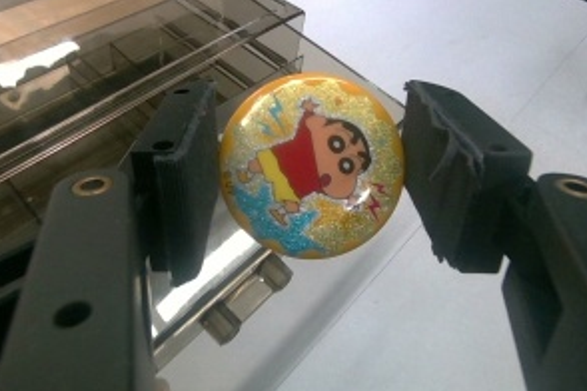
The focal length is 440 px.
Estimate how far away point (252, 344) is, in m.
0.215
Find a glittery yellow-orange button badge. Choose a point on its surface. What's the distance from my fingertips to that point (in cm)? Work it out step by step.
Where the fingertips would meet: pixel (300, 137), depth: about 10.8 cm
Glittery yellow-orange button badge: pixel (312, 160), depth: about 9.2 cm
Forward = object depth - fingertip depth = 9.2 - 10.8 = -1.6 cm
Right of the fingertips: about 0.2 cm
Down from the fingertips: about 0.6 cm
Straight-line distance = sqrt(forward^2 + right^2 + down^2) = sqrt((-1.6)^2 + 0.2^2 + 0.6^2) = 1.7 cm
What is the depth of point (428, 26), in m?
0.417
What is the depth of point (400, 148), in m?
0.095
